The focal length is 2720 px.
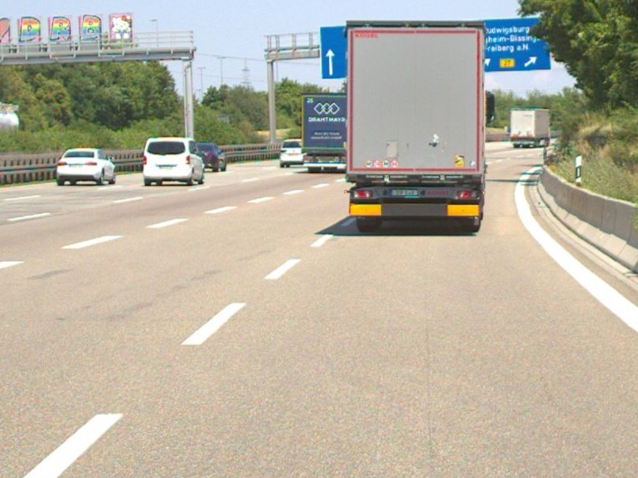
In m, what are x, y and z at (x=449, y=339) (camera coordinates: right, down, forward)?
(1.08, 0.82, 22.34)

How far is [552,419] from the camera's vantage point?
15676mm

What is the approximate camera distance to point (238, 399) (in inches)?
667

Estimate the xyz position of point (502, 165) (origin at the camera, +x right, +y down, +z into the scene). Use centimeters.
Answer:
(333, -134, 4926)

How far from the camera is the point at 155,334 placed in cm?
2322

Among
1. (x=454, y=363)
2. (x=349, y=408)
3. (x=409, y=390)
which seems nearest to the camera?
(x=349, y=408)

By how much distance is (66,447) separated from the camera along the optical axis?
1428 centimetres

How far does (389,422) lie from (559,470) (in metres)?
2.35

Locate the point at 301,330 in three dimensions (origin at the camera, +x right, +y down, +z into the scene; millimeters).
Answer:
(-149, 783, 23501)

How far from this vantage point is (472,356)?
2041 centimetres

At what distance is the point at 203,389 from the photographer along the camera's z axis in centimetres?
1765

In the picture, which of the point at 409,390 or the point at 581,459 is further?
the point at 409,390

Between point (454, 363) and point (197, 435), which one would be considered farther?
point (454, 363)

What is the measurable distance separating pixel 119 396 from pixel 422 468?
14.1 ft

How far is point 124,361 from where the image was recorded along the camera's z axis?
20154 mm

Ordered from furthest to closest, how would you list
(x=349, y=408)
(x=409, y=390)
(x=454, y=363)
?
(x=454, y=363)
(x=409, y=390)
(x=349, y=408)

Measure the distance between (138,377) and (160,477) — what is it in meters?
5.65

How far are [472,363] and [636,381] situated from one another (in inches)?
65.0

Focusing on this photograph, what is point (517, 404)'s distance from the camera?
54.5 ft

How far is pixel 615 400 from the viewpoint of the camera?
16.7m

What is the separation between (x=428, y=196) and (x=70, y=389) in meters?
32.4

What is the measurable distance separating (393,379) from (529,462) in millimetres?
4999

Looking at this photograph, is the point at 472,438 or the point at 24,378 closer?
the point at 472,438
